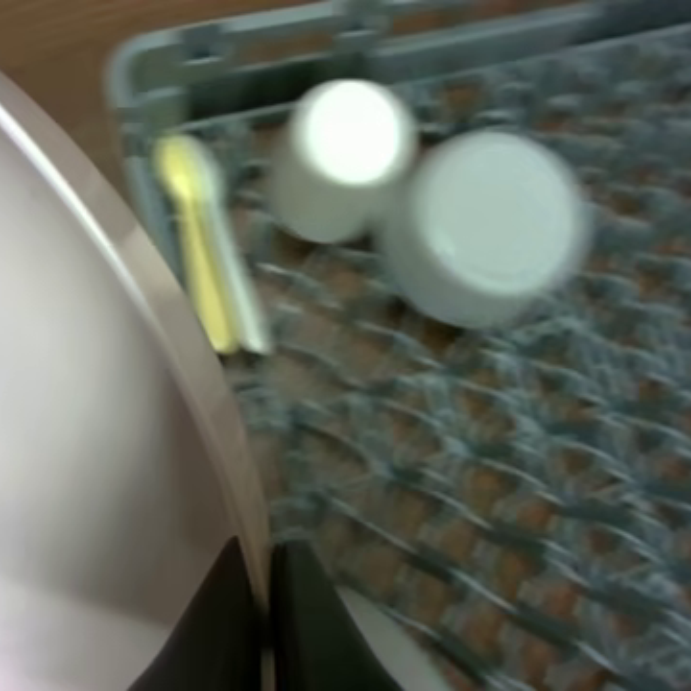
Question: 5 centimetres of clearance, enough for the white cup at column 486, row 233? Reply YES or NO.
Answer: NO

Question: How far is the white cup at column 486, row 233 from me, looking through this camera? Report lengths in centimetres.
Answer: Around 34.0 centimetres

